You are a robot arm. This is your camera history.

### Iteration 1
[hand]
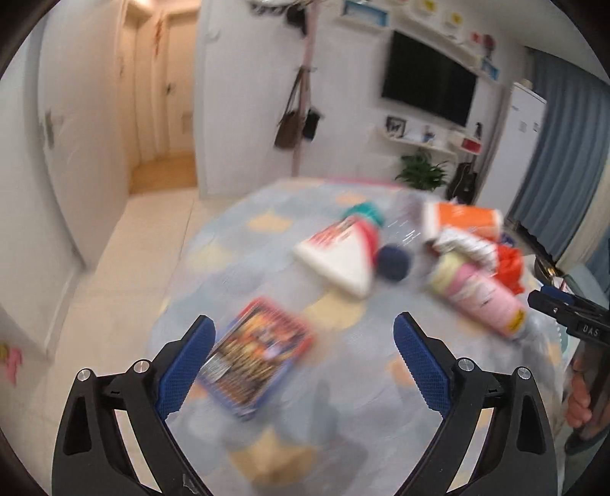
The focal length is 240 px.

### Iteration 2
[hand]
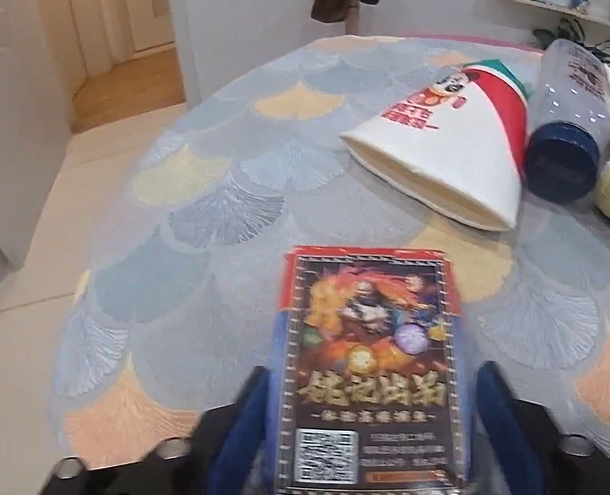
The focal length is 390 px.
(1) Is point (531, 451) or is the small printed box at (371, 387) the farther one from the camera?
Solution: small printed box at (371, 387)
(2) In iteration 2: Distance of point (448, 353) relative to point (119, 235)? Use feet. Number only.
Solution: 0.5
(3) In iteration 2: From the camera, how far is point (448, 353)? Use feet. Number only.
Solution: 0.3
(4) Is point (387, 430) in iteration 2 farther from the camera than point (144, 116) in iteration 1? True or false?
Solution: false
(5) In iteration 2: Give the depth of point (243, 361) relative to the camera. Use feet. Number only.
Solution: 0.4
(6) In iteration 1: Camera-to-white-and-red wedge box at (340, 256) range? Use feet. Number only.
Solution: 0.8
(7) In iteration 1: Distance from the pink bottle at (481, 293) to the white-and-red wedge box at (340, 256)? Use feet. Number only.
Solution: 0.6
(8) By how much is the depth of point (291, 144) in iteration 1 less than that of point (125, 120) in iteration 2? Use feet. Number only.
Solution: 1.7
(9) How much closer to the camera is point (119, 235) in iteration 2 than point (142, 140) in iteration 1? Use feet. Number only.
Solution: 6.6
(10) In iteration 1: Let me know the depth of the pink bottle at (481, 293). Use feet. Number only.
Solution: 0.7
